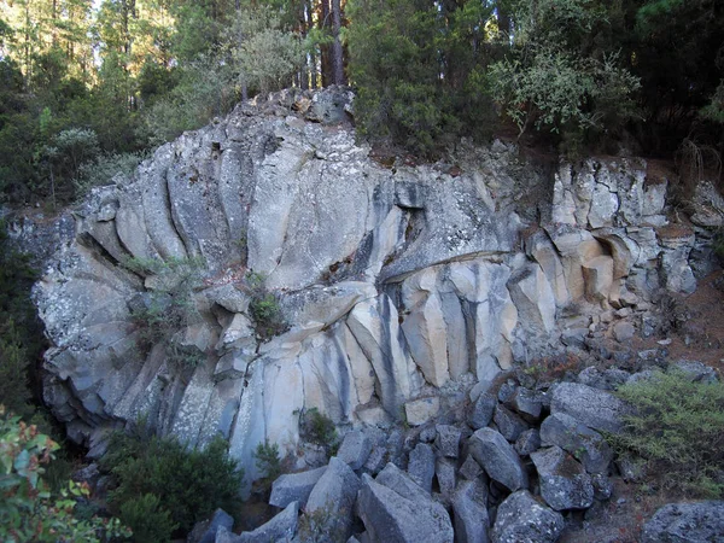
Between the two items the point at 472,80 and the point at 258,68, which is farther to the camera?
the point at 258,68

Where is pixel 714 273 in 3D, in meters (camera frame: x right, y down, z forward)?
(8.67, 0.04, 12.51)

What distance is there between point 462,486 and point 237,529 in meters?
4.04

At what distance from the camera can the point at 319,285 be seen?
37.0 ft

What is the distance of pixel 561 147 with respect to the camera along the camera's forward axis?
12.5m

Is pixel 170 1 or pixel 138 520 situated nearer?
pixel 138 520

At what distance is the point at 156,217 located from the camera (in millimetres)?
12547

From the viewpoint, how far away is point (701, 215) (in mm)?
12391

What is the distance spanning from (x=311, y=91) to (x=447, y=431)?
9.49 m

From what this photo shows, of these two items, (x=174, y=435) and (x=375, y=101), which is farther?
(x=375, y=101)

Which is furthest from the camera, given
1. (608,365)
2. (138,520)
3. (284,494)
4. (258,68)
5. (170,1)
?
(170,1)

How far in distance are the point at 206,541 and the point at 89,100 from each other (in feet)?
54.9

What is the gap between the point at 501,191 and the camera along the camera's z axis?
13.0 metres

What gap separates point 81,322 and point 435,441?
27.6ft

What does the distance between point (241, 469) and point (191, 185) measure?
23.2 ft

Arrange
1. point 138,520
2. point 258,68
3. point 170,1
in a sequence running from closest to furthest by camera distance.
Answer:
point 138,520, point 258,68, point 170,1

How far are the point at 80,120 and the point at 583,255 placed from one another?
15851 mm

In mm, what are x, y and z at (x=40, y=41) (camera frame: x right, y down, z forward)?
(-13367, -9555, 21172)

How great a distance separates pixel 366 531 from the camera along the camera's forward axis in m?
7.89

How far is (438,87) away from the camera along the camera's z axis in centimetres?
1294

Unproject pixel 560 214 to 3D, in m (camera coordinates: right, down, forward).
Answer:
(4.84, -1.40, 12.41)

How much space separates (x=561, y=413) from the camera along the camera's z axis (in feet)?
29.5

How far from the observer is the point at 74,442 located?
12.0 meters
